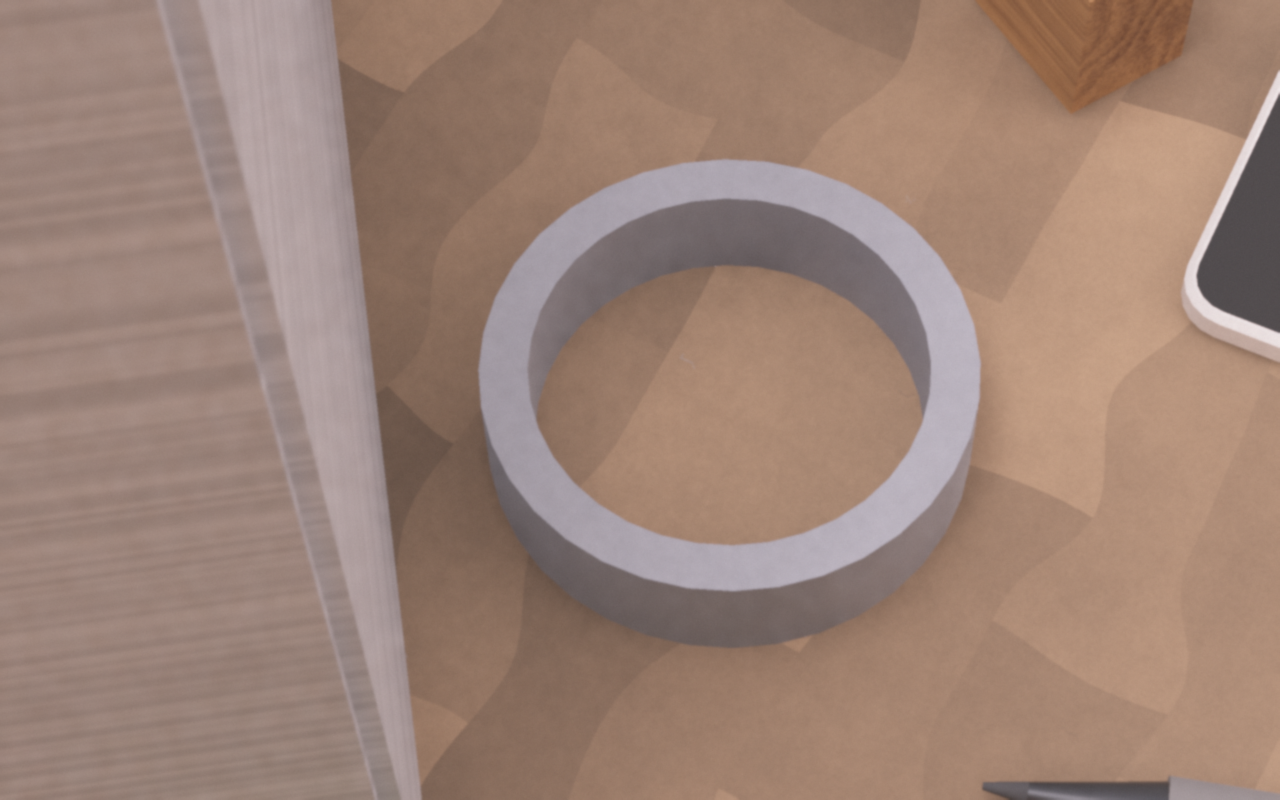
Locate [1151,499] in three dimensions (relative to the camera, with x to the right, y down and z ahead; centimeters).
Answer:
(9.8, 1.9, 55.9)

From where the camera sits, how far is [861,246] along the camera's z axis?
56.3 centimetres

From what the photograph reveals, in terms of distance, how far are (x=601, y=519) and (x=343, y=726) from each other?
11.7 centimetres

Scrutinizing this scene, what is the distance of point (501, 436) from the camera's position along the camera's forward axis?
542 mm

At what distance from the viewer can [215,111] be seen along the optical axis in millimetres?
299

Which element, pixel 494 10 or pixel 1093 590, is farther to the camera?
pixel 494 10

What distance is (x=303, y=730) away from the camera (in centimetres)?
42.3

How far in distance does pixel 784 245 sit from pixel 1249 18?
11.8 cm

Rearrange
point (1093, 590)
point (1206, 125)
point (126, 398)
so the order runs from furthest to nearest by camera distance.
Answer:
point (1206, 125) → point (1093, 590) → point (126, 398)

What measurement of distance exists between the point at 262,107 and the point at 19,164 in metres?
0.06

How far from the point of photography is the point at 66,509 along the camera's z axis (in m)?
0.36

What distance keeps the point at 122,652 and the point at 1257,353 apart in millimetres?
266

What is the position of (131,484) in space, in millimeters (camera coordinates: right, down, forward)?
(-62, 10, 355)

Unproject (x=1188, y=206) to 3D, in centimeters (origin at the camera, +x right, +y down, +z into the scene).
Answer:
(11.2, -3.9, 59.3)

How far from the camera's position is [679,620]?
0.54m

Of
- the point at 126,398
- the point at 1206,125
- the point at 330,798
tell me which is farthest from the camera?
the point at 1206,125

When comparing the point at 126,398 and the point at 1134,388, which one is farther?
the point at 1134,388

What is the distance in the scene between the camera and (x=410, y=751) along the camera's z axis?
0.51 meters

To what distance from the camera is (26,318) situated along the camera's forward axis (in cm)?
32.1

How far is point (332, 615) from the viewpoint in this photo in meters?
0.40

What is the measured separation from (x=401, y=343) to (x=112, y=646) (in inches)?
7.71
